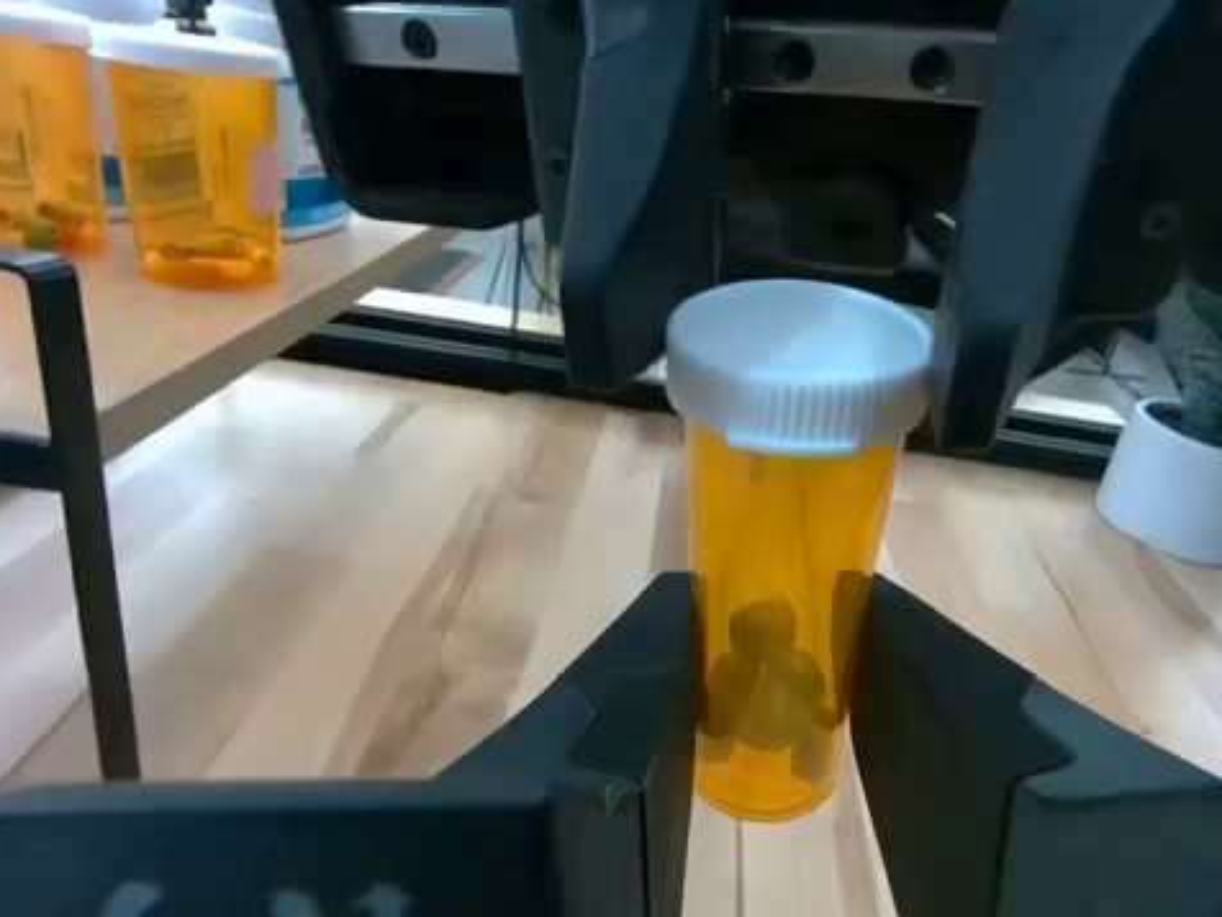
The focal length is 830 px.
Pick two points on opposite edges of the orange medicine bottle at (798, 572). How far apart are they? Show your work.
Actual size ≈ 6.2 cm
Endpoints: (798, 281), (798, 815)
Apparent size = 815 - 281 = 534 px
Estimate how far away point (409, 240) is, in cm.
33.5
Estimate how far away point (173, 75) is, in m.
0.233
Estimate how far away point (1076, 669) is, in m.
0.395
